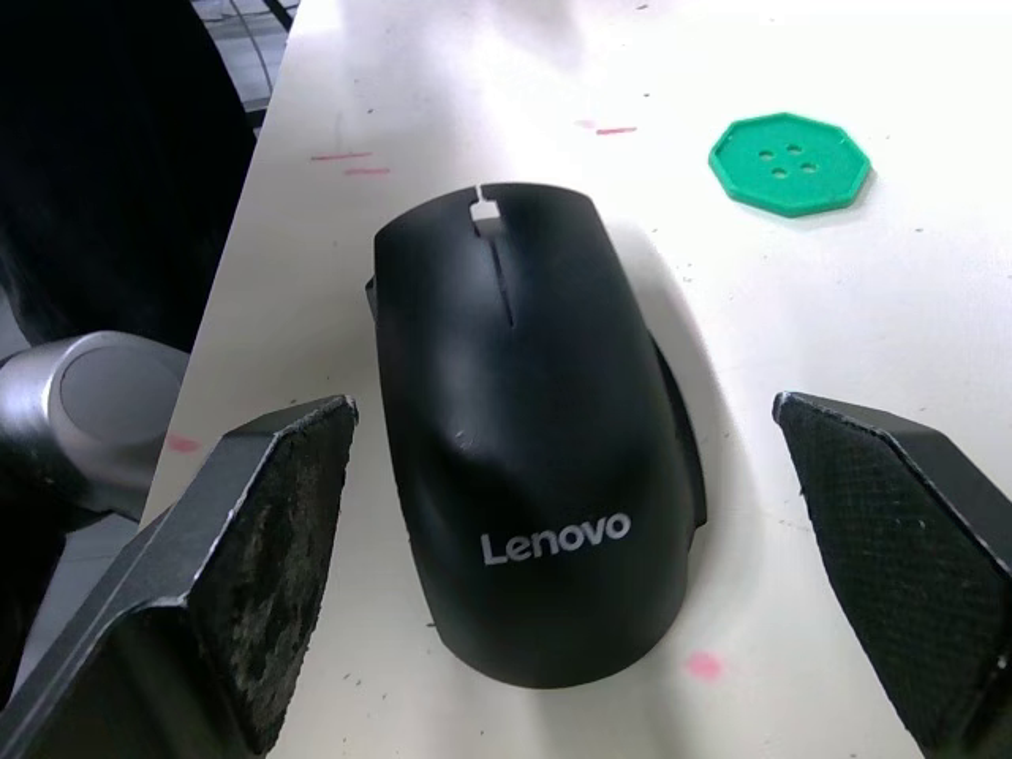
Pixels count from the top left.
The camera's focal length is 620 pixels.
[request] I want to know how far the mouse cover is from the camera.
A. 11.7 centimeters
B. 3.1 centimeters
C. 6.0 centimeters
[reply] A
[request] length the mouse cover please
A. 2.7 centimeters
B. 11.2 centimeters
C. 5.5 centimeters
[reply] B
